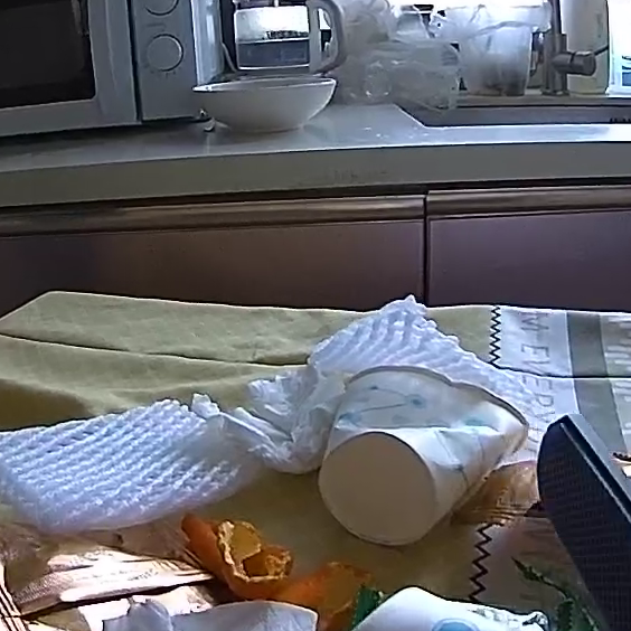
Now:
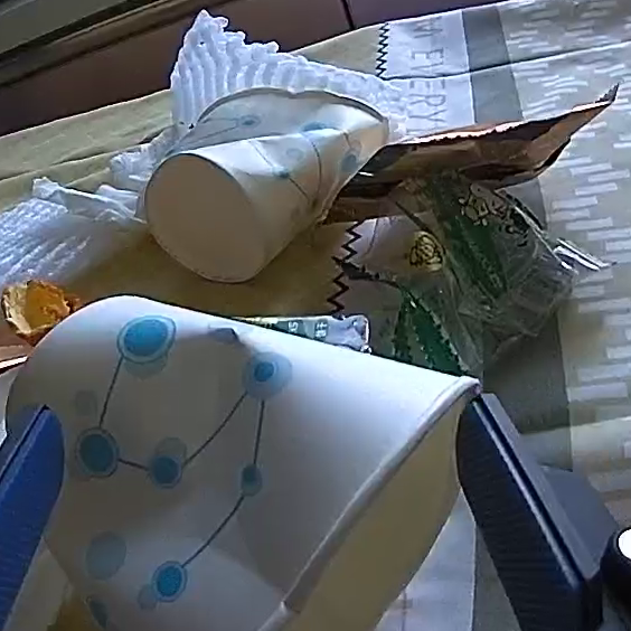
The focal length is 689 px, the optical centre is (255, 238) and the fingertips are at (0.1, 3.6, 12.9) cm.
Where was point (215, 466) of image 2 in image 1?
out of view
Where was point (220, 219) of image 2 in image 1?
[401, 497]
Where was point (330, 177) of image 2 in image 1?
[485, 471]
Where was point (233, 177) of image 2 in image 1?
[426, 466]
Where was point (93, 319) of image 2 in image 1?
[403, 613]
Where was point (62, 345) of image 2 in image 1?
out of view
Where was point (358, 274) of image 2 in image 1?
[493, 560]
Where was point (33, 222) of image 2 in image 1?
[175, 429]
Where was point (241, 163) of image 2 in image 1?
[431, 453]
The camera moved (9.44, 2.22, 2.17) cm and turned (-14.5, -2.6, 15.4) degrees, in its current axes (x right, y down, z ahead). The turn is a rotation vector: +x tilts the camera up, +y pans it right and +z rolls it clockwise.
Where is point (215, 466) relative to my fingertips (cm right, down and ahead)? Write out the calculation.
Match in image 1: out of view, so can't triangulate
Depth by eye ~ 11.4 cm
Right of the camera = (x - centre x) * depth / focal length = (215 - 255) * 11.4 / 689 = -0.7 cm
Down from the camera = (y - centre y) * depth / focal length = (466 - 238) * 11.4 / 689 = 3.8 cm
From the fingertips = (right, down, depth) - fingertips = (-0.7, 3.8, 11.4) - (0.1, 3.6, 12.9) = (-0.8, 0.2, -1.5) cm
Would the fingertips close on that exact spot? yes
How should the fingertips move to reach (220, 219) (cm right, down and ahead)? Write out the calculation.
Match in image 1: (401, 497)
Lens distortion: large, but it has little effect on this depth
With the camera's turn undone = (401, 497) rotated by (14.5, 2.6, -15.4) degrees = (464, 266)
Disparity in x = 464 - 220 = 244 px
Pixels from centre = 464 - 255 = 209 px
Depth = (focal length * move right - pixels from centre * move ahead) / disparity = (689 * 9.44 - 209 * 2.17) / 244 = (6504.16 - 453.53) / 244 = 6050.63 / 244 = 24.8 cm
Right of the camera = (x - centre x) * depth / focal length = (220 - 255) * 24.8 / 689 = -1.3 cm
Down from the camera = (y - centre y) * depth / focal length = (219 - 238) * 24.8 / 689 = -0.7 cm
From the fingertips = (right, down, depth) - fingertips = (-1.3, -0.7, 24.8) - (0.1, 3.6, 12.9) = (-1.4, -4.3, 11.9) cm
Would the fingertips close on that exact spot? no
